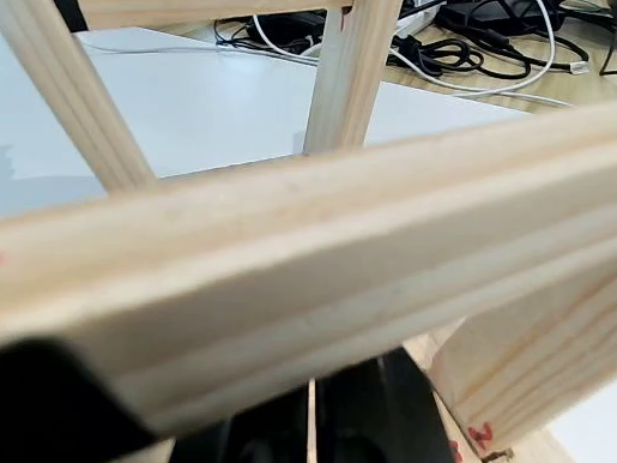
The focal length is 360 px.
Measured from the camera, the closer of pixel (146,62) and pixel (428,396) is pixel (428,396).
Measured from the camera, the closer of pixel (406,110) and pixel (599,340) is pixel (599,340).
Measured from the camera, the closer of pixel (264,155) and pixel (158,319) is pixel (158,319).
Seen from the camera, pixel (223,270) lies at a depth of 3.9 cm.
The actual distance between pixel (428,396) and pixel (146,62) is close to 47.8 cm.
